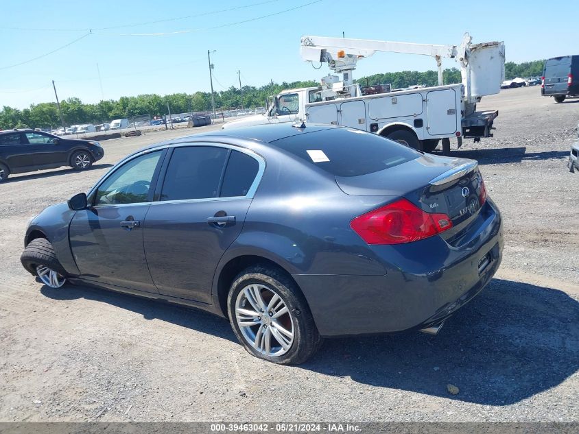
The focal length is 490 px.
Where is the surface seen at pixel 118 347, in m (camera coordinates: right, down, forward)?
(-1.44, 1.11, 4.15)

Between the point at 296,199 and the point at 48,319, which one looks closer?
the point at 296,199

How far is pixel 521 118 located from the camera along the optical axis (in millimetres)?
20851

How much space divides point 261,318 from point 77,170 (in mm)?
17355

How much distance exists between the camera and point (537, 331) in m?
3.65

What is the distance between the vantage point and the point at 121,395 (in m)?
3.45

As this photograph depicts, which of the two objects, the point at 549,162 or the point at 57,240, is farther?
the point at 549,162

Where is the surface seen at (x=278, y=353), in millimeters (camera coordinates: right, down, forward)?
(-83, 1000, 3603)

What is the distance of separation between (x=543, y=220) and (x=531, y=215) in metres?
0.29

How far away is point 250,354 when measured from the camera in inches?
150

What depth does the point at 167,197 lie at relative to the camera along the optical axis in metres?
4.19

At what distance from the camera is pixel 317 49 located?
1577 centimetres

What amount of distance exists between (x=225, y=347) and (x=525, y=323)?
235 cm

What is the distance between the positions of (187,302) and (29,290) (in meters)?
2.81

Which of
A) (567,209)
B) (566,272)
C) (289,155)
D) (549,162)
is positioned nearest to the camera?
(289,155)

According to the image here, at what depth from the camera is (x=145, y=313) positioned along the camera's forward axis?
4.85 metres

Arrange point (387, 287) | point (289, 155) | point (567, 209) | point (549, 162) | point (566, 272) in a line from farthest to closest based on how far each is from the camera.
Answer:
point (549, 162), point (567, 209), point (566, 272), point (289, 155), point (387, 287)

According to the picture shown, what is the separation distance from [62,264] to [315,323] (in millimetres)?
3265

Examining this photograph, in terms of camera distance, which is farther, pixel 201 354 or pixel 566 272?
pixel 566 272

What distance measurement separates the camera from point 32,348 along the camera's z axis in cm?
430

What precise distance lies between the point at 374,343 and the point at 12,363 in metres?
2.97

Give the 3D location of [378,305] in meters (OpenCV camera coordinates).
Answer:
(0.56, 0.55, 3.08)

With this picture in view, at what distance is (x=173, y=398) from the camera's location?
3.34m
